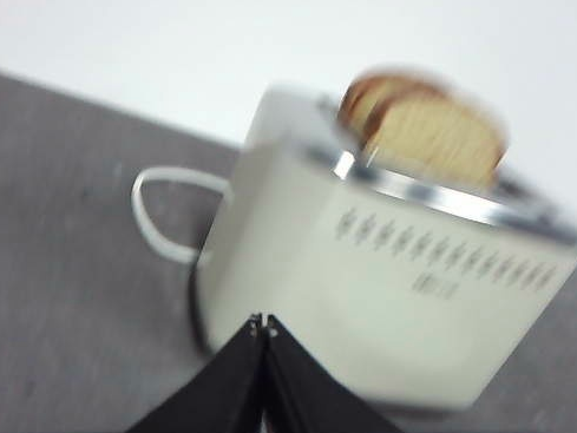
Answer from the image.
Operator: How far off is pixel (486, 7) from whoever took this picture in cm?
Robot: The depth is 80.1 cm.
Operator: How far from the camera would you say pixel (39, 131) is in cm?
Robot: Somewhere near 60.7 cm.
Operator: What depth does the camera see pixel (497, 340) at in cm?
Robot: That's 40.5 cm.
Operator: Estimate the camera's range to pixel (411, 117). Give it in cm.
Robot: Its depth is about 41.1 cm.
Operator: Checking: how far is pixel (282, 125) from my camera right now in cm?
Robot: 34.4 cm or so.
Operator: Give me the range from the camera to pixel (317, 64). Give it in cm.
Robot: Approximately 79.9 cm.
